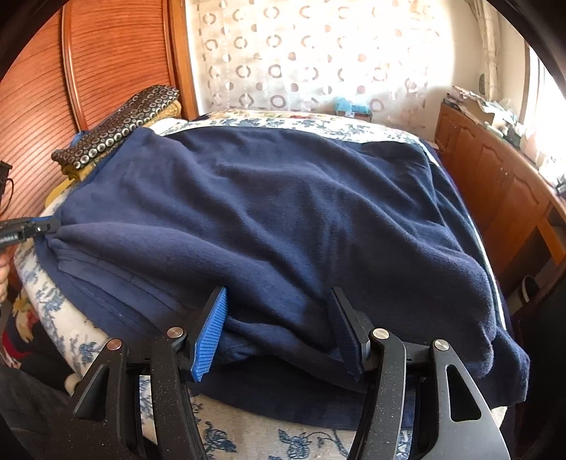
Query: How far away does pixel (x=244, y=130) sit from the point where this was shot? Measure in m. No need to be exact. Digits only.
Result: 0.30
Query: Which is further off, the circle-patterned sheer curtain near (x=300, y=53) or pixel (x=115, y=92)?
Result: circle-patterned sheer curtain near (x=300, y=53)
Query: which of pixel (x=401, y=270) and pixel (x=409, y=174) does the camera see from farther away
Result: pixel (x=409, y=174)
